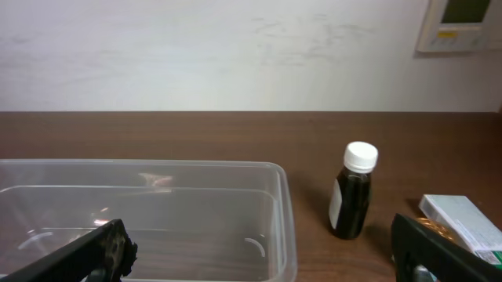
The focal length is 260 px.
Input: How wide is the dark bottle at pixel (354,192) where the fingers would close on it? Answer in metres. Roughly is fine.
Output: The true width of the dark bottle at pixel (354,192) is 0.04 m.
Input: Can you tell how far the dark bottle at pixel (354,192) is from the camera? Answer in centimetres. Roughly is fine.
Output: The dark bottle at pixel (354,192) is at a depth of 27 cm.
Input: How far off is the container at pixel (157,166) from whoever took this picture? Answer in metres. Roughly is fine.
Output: The container at pixel (157,166) has a depth from the camera of 0.27 m.
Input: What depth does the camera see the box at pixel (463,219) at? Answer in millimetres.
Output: From the viewpoint of this photo, the box at pixel (463,219) is 284 mm away.
